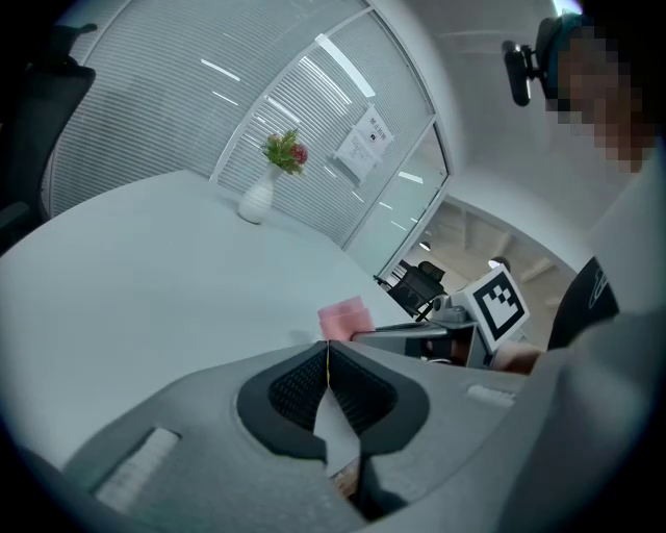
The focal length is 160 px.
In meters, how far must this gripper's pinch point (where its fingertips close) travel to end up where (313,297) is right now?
0.219

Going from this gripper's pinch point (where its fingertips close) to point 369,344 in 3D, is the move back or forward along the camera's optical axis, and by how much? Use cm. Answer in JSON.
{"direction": "forward", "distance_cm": 4.6}

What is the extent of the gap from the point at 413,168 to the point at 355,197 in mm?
883

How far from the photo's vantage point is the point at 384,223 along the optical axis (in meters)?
1.631

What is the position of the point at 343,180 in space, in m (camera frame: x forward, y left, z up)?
(1.081, -0.088, 0.613)

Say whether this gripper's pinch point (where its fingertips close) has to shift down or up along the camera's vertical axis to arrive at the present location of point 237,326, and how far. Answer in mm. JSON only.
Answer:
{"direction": "down", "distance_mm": 20}

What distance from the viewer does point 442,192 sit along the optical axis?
1.792 m

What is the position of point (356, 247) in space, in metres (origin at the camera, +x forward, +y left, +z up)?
(1.592, -0.250, 0.165)

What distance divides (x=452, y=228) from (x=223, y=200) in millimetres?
4906

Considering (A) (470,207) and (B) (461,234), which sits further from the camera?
(B) (461,234)

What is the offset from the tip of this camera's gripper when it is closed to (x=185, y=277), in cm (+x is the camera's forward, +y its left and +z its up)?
(5.1, 19.9, 3.5)

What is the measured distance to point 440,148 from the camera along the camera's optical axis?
1.440 metres

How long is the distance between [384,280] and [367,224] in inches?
36.24

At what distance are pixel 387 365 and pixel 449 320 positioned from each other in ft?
0.417

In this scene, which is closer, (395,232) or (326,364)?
(326,364)

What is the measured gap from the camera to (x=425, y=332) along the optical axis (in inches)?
5.27

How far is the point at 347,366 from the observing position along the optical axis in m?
0.080

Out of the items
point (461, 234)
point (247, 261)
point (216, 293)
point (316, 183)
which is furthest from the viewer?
point (461, 234)

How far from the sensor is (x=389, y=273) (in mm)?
2061

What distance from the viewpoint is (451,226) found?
11.830ft

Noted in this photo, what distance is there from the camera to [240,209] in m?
0.457

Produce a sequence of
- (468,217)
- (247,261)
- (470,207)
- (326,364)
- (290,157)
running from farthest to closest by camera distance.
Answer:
1. (468,217)
2. (470,207)
3. (290,157)
4. (247,261)
5. (326,364)

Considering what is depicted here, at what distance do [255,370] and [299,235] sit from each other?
681mm

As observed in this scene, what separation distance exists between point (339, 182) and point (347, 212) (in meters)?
0.261

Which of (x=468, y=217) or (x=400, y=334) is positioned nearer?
(x=400, y=334)

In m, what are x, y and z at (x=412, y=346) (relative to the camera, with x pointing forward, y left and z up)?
(0.134, -0.079, -0.082)

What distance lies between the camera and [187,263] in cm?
18.0
